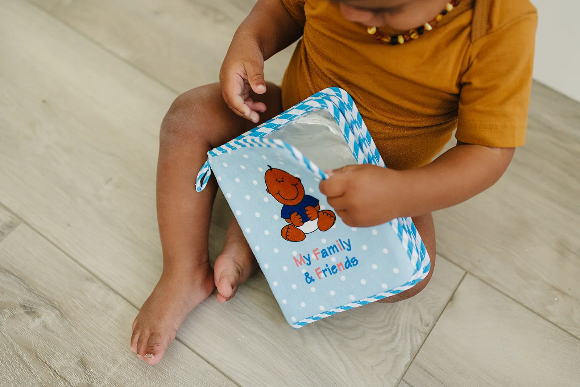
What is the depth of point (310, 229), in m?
0.539
